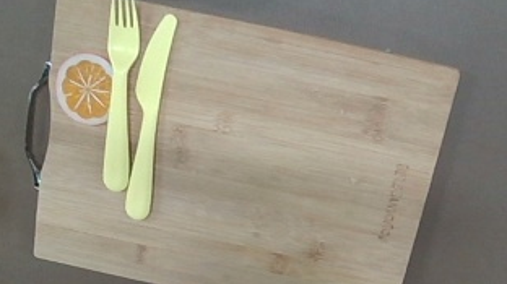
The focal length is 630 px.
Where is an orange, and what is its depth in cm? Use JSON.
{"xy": [83, 78], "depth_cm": 51.8}
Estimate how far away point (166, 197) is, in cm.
54.5
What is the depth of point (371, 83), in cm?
50.6
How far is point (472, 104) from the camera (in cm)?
51.7
